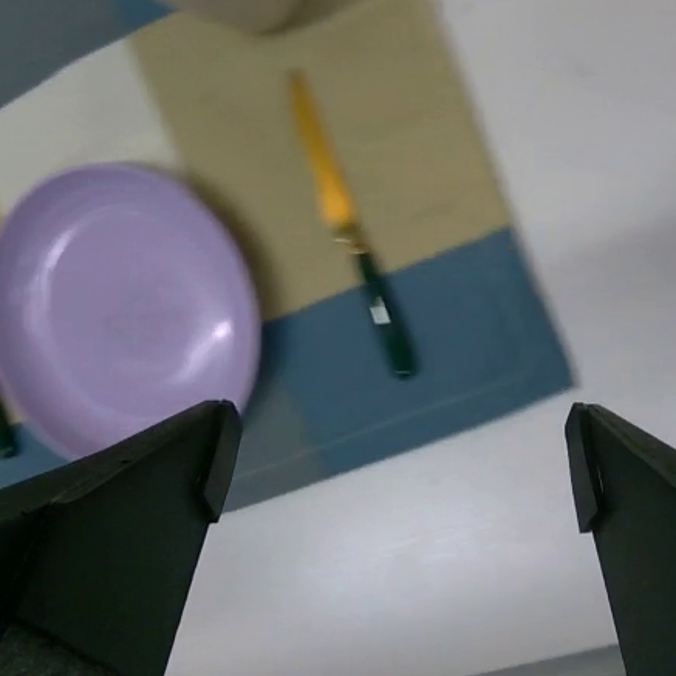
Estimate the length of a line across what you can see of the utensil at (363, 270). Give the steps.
Real size ≈ 18.7 cm
Edge pixels: (290, 89), (406, 376)
Size in the image = √((406 - 290)² + (376 - 89)²) = 310 px
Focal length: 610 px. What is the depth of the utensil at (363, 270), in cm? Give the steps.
Distance = focal length × real size / size in the image = 610 × 18.7 / 310 = 36.8 cm
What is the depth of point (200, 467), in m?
0.134
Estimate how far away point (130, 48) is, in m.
0.378
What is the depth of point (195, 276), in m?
0.389
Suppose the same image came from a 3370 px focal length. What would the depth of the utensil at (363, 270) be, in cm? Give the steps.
Distance = focal length × real size / size in the image = 3370 × 18.7 / 310 = 203.3 cm
